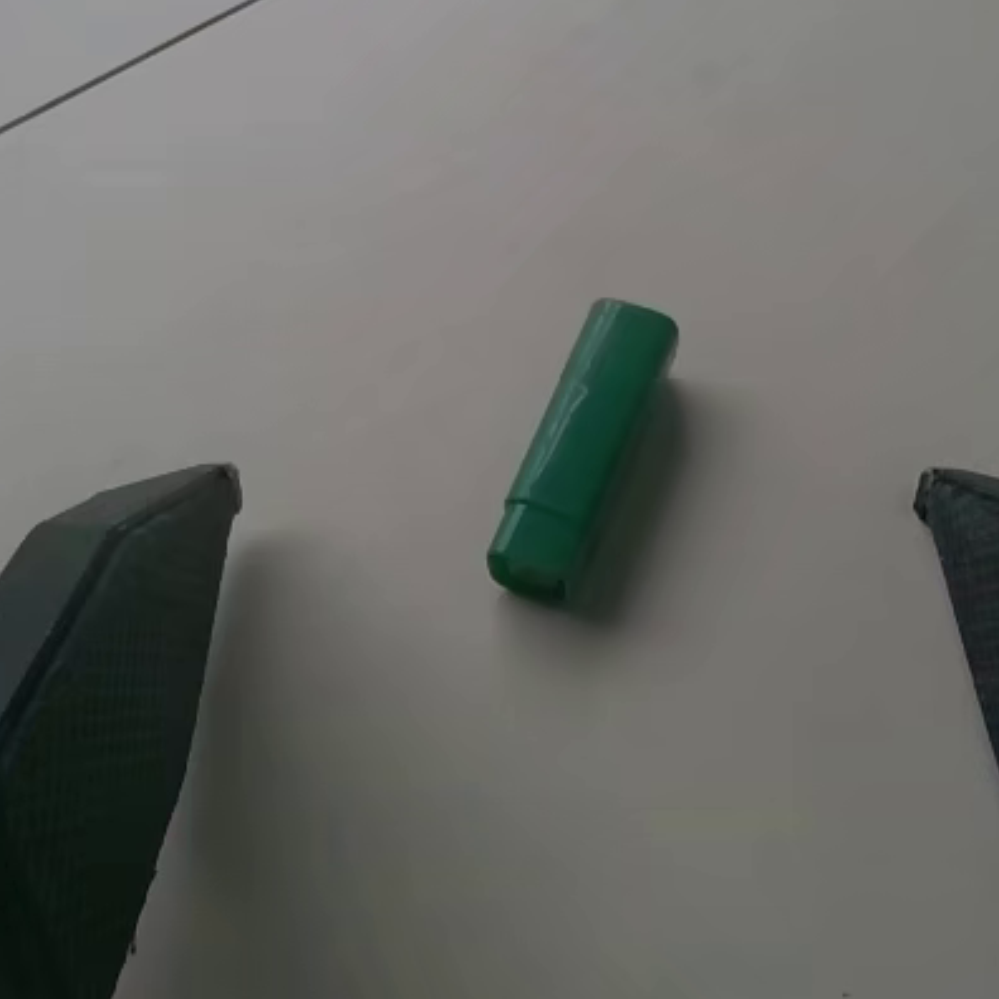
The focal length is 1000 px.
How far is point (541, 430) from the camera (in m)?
0.101
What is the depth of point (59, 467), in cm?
11.0
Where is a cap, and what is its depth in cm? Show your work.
Pixel: (581, 445)
Opposite edges: (517, 594), (644, 305)
Size in pixels = √((644 - 517)² + (594 - 305)²) = 316 px
Actual size ≈ 3.3 cm
Distance from the camera = focal length × actual size / size in pixels = 1000 × 3.3 / 316 = 10.4 cm
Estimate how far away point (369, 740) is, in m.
0.094
